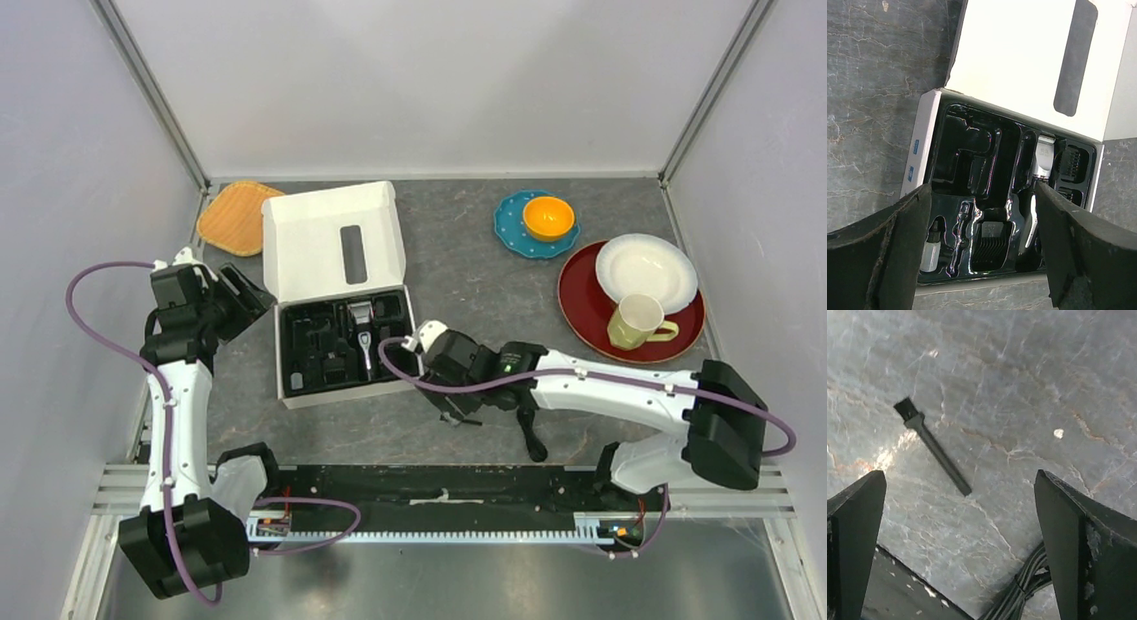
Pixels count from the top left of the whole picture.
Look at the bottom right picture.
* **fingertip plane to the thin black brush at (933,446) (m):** 0.056
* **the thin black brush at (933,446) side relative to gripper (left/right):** left
